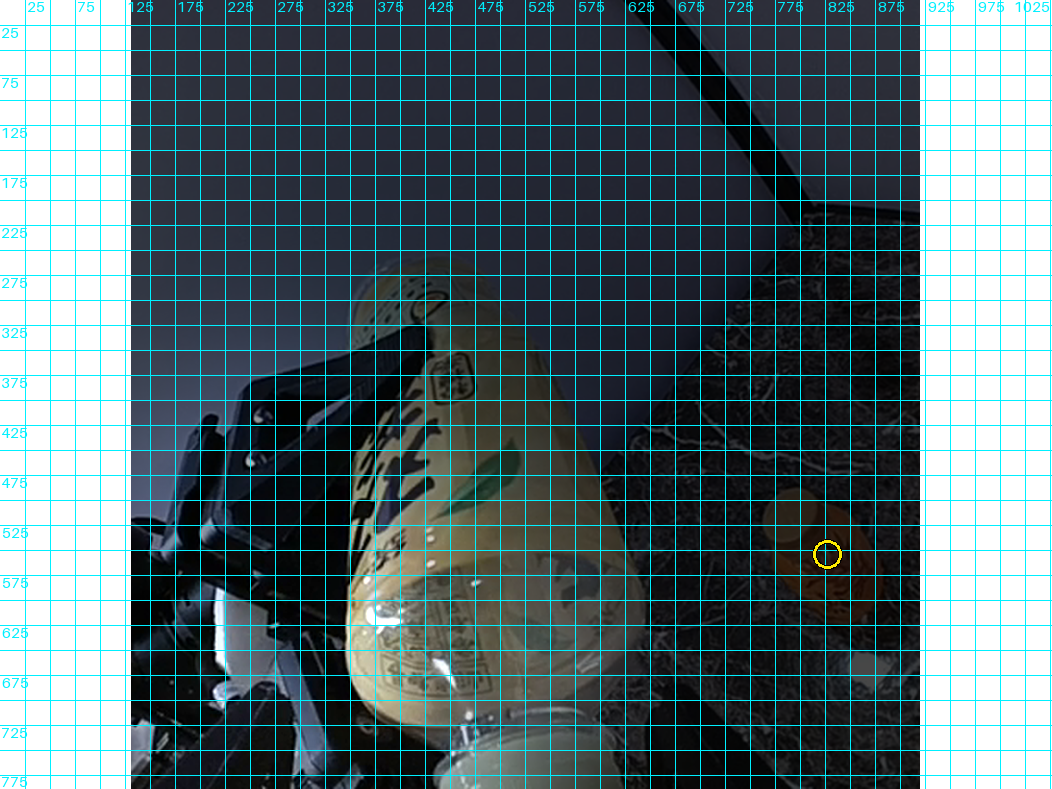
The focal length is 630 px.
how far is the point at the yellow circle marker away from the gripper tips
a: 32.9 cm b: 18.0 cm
a

